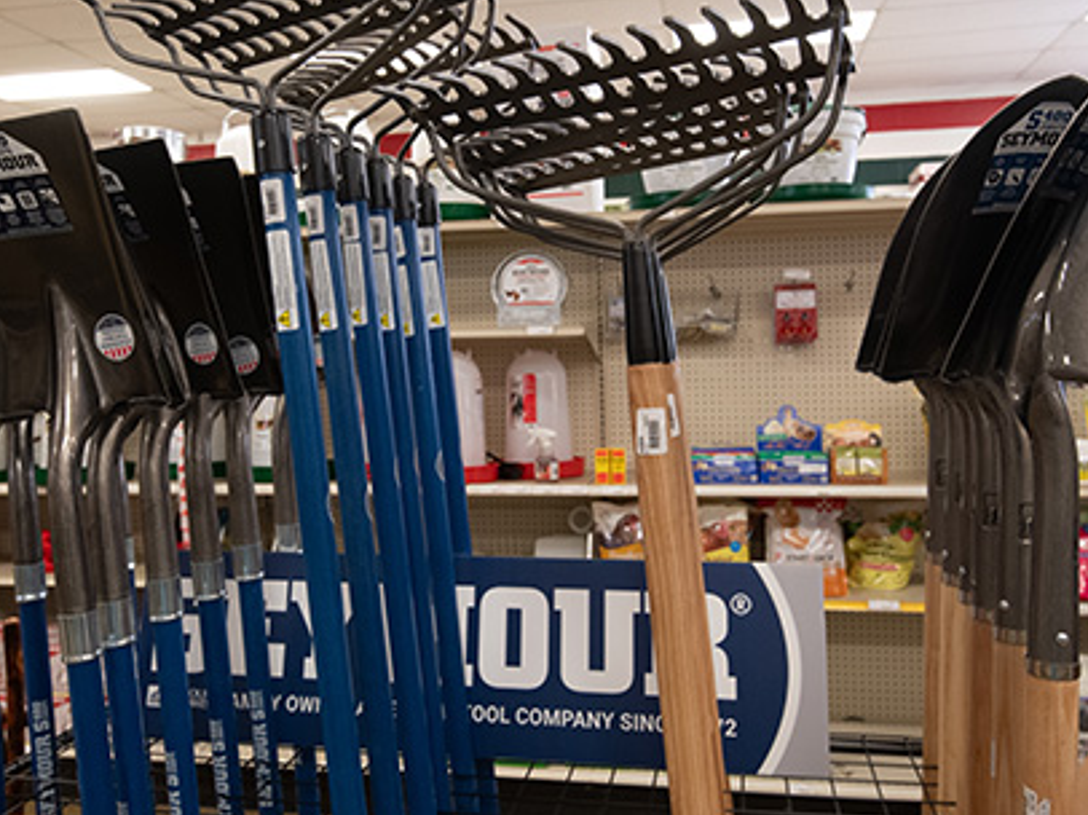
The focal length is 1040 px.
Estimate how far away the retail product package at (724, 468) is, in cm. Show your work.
Edges: (692, 466), (758, 466)
Physical span ≈ 19.7 cm
Span in the image = 758 − 692 = 66 px
Depth = focal length × physical span / span in the image = 1040 × 19.7 / 66 = 310.4 cm
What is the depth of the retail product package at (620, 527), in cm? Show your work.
Edges: (616, 503), (616, 559)
Physical span ≈ 16.4 cm
Span in the image = 559 − 503 = 56 px
Depth = focal length × physical span / span in the image = 1040 × 16.4 / 56 = 304.6 cm
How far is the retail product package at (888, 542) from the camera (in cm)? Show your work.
Edges: (884, 505), (884, 591)
Physical span ≈ 26.5 cm
Span in the image = 591 − 505 = 86 px
Depth = focal length × physical span / span in the image = 1040 × 26.5 / 86 = 320.5 cm
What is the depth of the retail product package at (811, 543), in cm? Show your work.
Edges: (826, 501), (826, 598)
Physical span ≈ 29.7 cm
Span in the image = 598 − 501 = 97 px
Depth = focal length × physical span / span in the image = 1040 × 29.7 / 97 = 318.4 cm
